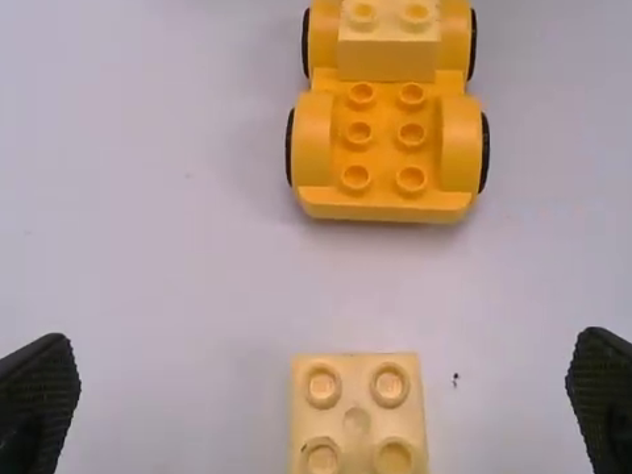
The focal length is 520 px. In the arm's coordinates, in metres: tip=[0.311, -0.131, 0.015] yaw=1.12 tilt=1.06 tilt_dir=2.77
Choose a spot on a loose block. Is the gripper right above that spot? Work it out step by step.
Loose block: pixel (358, 418)
Going straight down, the gripper lands at: (343, 395)
Error right in the picture ≈ 0.004 m
Error up in the picture ≈ -0.005 m
Picture right, in the arm's axes = (cos(yaw), sin(yaw)) = (cos(1.12), sin(1.12)) = (0.436, 0.900)
Picture up, in the arm's axes = (-sin(yaw), cos(yaw)) = (-0.900, 0.436)
Move = error right * picture right + error up * picture up = 0.004 * (0.436, 0.900) + (-0.005) * (-0.900, 0.436) = (0.006, 0.001) m
Target = tip + move = (0.311, -0.131) + (0.006, 0.001) = (0.317, -0.130) m
Distance to move = sqrt(0.006^2 + 0.001^2) = 0.006 m
Lined up (within 0.02 m)? 0.006 < 0.02, so yes
